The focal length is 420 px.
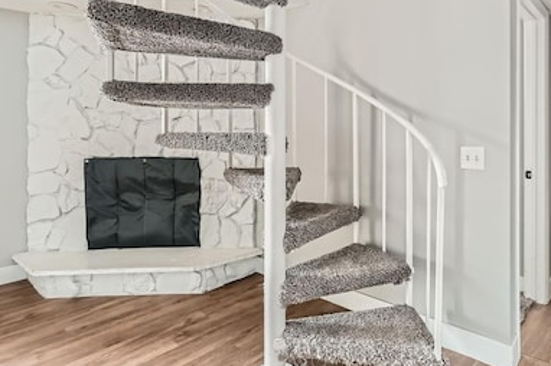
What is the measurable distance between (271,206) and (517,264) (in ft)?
4.11

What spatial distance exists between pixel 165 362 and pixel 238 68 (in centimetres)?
213

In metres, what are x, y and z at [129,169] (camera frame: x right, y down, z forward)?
(-1.11, -0.12, 3.35)

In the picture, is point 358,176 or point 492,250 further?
point 358,176

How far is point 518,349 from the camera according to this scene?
6.75 ft

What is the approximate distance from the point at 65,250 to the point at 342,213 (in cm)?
236

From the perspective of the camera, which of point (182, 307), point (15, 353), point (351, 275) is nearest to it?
point (351, 275)

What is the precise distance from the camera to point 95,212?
3.37 meters

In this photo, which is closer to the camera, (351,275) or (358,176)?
(351,275)

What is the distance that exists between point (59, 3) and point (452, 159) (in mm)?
2809

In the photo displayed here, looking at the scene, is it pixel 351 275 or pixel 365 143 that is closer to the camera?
pixel 351 275

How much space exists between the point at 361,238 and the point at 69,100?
248 centimetres

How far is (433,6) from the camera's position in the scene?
204 cm

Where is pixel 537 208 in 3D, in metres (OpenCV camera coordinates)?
(1.75, 0.17, 2.65)

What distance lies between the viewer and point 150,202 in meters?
3.38

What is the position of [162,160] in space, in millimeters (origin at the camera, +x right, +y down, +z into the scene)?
(-867, -190, 3367)

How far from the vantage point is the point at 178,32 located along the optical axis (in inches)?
56.0

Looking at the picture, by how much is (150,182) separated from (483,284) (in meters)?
2.45

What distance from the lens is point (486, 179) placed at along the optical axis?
1.95 meters

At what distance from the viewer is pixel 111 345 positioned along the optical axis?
2.41 meters

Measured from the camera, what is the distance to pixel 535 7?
2.30m

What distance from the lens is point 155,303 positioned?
292 centimetres

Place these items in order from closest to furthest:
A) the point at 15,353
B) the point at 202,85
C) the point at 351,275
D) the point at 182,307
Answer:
1. the point at 202,85
2. the point at 351,275
3. the point at 15,353
4. the point at 182,307
